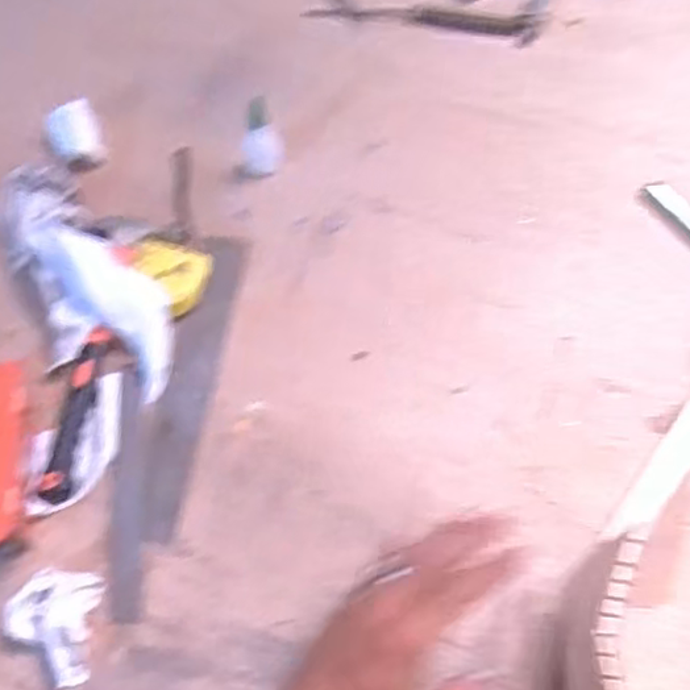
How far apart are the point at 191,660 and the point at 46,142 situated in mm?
499

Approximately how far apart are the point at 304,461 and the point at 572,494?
214 millimetres

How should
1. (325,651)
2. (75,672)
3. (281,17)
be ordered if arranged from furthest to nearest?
(281,17)
(75,672)
(325,651)

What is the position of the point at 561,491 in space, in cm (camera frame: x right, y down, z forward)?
(17.1, 11.6, 63.9)

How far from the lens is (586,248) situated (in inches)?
29.98

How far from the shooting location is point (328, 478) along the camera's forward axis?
64.7cm

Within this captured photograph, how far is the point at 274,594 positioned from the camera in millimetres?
617

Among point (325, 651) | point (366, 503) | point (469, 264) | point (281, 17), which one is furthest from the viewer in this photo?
point (281, 17)

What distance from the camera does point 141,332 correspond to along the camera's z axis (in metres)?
0.682

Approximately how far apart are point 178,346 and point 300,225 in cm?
16.6

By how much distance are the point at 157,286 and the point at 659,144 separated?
49.6 centimetres

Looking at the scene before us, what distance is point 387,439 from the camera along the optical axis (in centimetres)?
65.8

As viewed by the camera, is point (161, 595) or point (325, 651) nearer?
point (325, 651)

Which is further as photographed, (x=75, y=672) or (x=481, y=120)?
(x=481, y=120)

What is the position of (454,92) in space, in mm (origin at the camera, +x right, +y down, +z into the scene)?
(112, -257, 825)

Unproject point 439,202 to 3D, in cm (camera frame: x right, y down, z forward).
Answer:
(9.1, -13.8, 78.1)

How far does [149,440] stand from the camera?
0.666 meters

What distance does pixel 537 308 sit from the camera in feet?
2.409

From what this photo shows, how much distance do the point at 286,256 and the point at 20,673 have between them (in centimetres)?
40.5

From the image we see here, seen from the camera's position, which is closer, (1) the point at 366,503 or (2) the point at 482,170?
(1) the point at 366,503

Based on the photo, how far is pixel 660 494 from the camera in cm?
63.0

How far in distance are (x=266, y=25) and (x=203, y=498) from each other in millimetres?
501

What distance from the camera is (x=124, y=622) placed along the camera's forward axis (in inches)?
23.93
